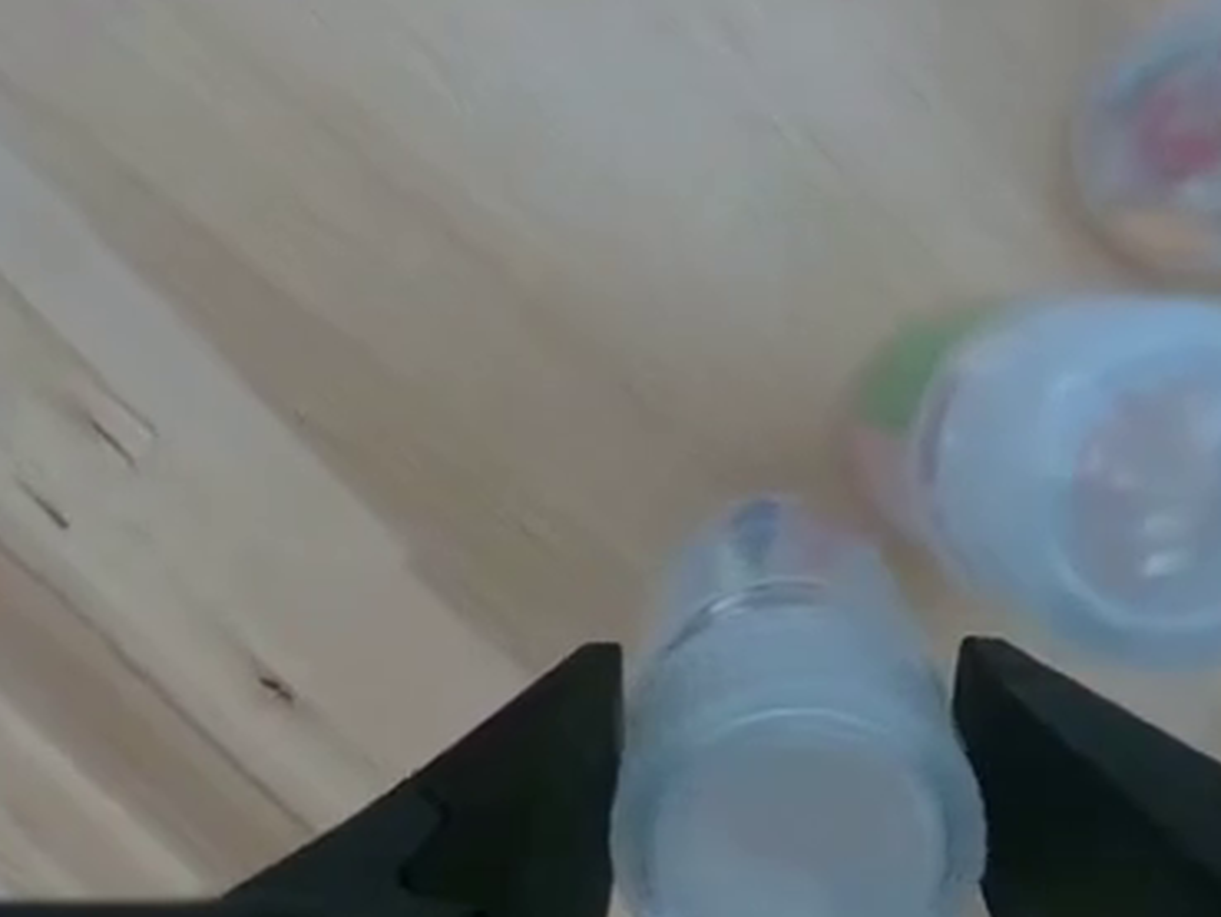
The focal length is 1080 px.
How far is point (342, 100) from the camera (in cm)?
27.1
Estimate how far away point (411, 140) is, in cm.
27.3
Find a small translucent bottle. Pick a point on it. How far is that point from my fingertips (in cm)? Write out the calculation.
Where the fingertips would meet: at (787, 686), depth ≈ 10.9 cm
Small translucent bottle: at (795, 772), depth ≈ 8.7 cm
Forward = object depth - fingertip depth = 8.7 - 10.9 = -2.2 cm
Right of the fingertips ≈ -0.1 cm
Down from the fingertips ≈ 0.3 cm
Total distance = √(forward² + right² + down²) = √((-2.2)² + (-0.1)² + 0.3²) = 2.2 cm
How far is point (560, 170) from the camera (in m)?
0.28
